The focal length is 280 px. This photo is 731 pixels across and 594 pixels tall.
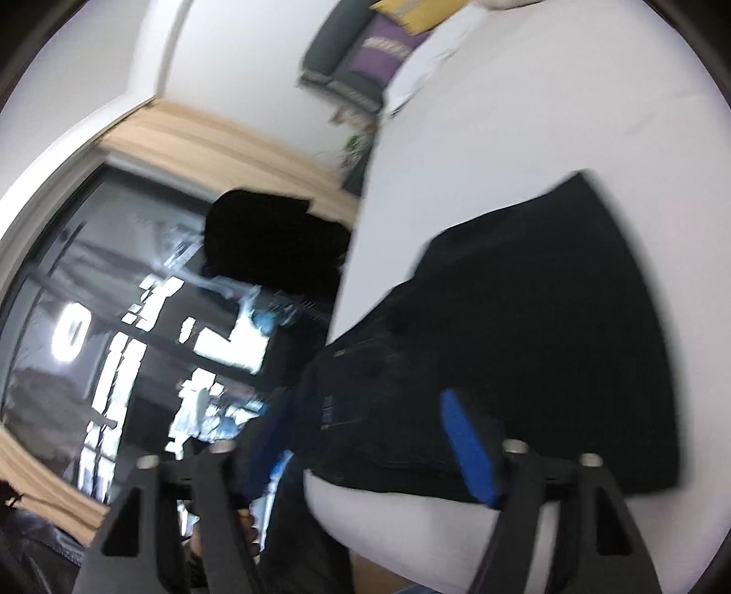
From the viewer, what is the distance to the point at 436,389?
0.244 m

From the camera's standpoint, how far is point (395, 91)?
3.587 ft

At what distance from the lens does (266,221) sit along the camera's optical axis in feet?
4.554

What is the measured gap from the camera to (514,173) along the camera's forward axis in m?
0.272

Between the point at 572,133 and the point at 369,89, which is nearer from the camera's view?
the point at 572,133

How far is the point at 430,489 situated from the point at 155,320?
2998 millimetres

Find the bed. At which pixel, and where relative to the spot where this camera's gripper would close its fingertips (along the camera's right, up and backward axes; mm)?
(526,128), offset (210, 281, -141)

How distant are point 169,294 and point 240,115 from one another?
1835 millimetres

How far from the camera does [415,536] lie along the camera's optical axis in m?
0.184

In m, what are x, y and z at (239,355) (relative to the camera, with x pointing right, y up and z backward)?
(-1.250, -0.412, -2.608)

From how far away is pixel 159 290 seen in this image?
2323 millimetres

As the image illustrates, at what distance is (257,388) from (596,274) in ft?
4.891

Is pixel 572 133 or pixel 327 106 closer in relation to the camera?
pixel 572 133

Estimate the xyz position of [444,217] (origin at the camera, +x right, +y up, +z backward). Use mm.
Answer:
(116, 141, -389)

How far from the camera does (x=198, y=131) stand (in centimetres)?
146.9

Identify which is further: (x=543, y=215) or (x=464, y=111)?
(x=464, y=111)

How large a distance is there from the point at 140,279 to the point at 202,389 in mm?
1300

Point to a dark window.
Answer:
(137, 320)

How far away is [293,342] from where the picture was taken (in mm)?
1634
